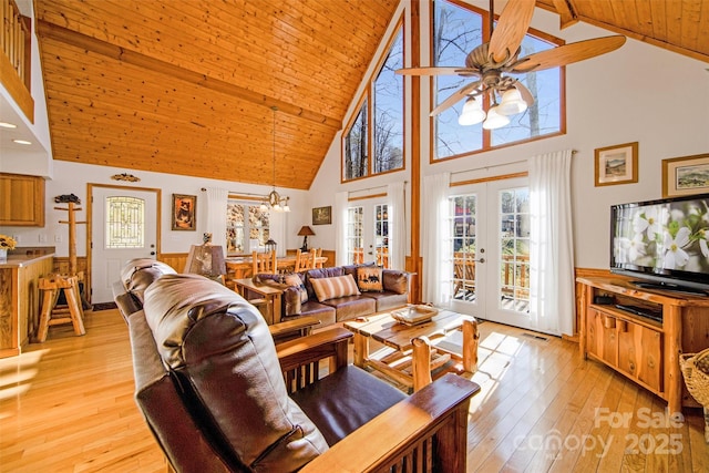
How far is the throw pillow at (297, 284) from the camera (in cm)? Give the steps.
Edge pixels: (286, 274), (307, 300)
True span ≈ 36.7 cm
Span in pixels = √((307 − 286)² + (300 − 274)²) = 33 px
Focal length ≈ 300 px
Distance from the camera = focal length × true span / span in pixels = 300 × 36.7 / 33 = 333.6 cm
